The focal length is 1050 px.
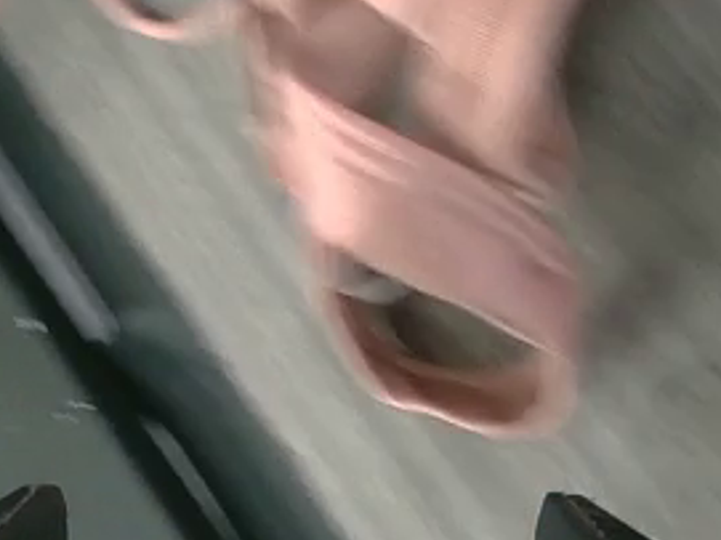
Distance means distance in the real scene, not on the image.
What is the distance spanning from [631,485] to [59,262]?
141 millimetres

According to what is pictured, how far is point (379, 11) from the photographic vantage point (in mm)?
146

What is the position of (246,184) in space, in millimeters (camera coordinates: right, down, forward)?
(-22, -16, 200)

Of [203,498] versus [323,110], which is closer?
[323,110]

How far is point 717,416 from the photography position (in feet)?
0.537

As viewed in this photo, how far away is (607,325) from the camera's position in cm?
17.0

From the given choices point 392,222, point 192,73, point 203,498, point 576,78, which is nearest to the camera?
point 392,222

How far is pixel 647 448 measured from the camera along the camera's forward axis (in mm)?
171

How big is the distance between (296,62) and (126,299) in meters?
0.106

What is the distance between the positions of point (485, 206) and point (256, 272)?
2.91 inches

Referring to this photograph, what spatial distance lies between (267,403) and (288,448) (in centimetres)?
1.0

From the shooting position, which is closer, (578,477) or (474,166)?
(474,166)

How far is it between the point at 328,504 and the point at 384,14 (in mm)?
102

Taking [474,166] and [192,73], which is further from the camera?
[192,73]

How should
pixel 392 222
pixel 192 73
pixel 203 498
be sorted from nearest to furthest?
pixel 392 222, pixel 192 73, pixel 203 498

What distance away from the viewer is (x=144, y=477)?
0.763 feet

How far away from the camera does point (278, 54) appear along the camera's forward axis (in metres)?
0.145

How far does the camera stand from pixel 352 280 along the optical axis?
0.173 meters

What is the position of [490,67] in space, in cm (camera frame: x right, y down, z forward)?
(1.6, -2.5, 13.3)

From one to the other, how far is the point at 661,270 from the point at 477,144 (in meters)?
0.043

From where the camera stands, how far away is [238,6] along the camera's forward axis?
0.192 meters

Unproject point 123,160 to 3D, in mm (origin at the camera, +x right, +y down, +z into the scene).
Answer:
(-48, -22, 214)

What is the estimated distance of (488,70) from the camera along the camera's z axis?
133 millimetres
